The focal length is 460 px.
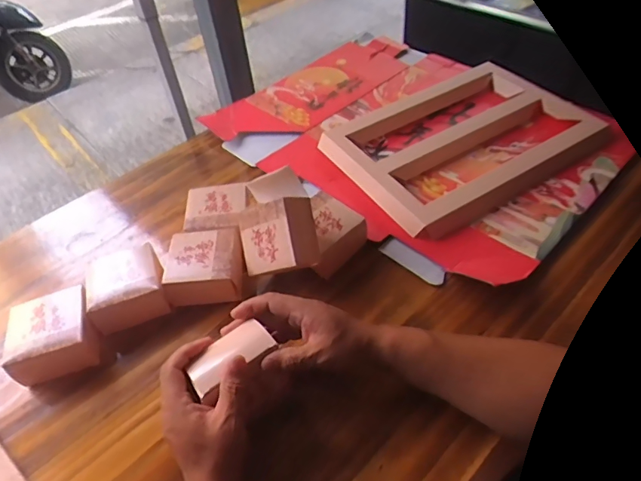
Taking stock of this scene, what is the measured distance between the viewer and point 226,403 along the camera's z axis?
0.41m

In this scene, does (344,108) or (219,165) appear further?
(344,108)

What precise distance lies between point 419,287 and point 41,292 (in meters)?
0.53

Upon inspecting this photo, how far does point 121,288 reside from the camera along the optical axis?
0.56 m

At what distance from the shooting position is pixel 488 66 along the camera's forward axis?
852 millimetres

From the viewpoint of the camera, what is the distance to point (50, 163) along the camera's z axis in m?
2.28

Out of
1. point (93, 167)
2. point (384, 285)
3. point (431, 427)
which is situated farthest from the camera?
point (93, 167)

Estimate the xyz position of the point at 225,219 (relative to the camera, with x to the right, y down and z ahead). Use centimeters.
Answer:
(-13.1, -2.9, 63.1)

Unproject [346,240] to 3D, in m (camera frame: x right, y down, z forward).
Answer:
(0.034, 0.000, 0.592)

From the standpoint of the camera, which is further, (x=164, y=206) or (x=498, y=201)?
(x=164, y=206)

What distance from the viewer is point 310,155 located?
2.578ft

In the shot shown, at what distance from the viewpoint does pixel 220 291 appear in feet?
1.91

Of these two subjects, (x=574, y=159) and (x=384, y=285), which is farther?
(x=574, y=159)

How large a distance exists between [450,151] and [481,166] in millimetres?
60

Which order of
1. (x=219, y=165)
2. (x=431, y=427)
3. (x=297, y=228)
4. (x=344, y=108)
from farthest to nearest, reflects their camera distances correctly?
(x=344, y=108) > (x=219, y=165) > (x=297, y=228) > (x=431, y=427)

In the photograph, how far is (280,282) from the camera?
0.62 metres

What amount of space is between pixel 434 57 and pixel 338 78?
0.651ft

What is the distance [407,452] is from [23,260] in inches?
23.49

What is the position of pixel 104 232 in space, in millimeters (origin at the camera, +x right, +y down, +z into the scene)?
(-337, -12, 713)

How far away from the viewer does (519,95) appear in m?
0.81

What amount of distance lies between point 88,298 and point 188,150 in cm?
38.6

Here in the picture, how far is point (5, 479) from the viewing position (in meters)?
0.47

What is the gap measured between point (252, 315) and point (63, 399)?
0.26 m
